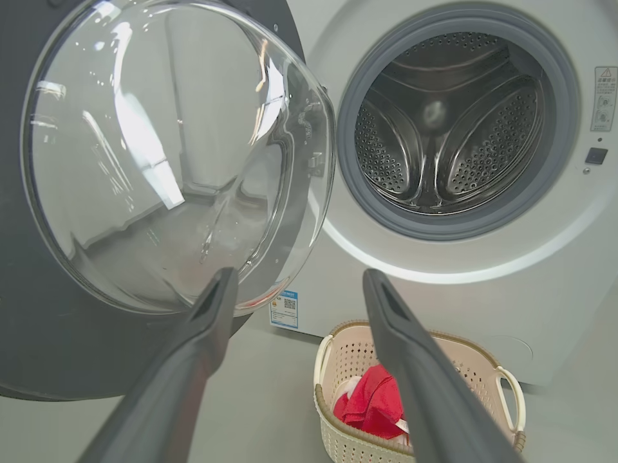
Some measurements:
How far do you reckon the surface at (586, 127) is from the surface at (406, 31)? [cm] Roughly 24.7 cm.
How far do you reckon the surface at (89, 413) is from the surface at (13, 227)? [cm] Roughly 52.1 cm.
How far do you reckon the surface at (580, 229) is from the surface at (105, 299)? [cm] Roughly 54.7 cm.
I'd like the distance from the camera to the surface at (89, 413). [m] Roughly 0.533 m.
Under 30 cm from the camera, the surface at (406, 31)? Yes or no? No.
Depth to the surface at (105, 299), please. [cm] Roughly 23.8 cm.
